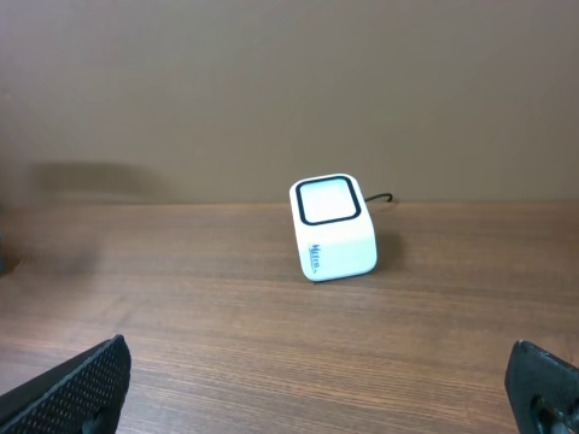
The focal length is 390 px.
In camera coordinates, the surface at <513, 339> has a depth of 32.7 centimeters.
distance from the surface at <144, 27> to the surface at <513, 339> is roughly 68.4 centimeters
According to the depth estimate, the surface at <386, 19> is 51.8 centimeters from the camera.
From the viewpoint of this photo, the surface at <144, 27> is 65.3 centimeters away.
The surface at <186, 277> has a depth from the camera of 52.1 centimeters.
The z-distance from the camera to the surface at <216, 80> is 65.0 centimeters.
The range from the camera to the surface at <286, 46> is 58.5 centimeters.
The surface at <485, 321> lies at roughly 35.2 centimeters from the camera.
